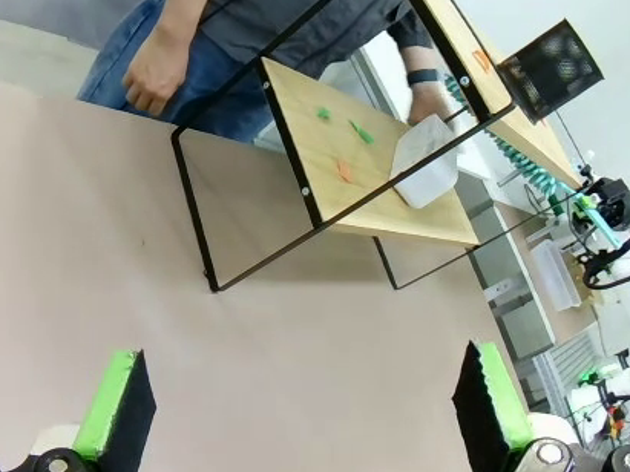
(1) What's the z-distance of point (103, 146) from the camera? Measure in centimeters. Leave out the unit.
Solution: 58.6
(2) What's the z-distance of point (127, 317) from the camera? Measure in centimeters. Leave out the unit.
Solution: 49.9
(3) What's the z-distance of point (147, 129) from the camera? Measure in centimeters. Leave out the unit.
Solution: 66.0
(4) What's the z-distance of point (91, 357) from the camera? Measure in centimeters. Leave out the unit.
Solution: 44.9
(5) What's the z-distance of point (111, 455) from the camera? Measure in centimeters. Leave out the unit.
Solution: 10.2
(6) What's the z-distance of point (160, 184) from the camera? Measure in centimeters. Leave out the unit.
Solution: 62.6
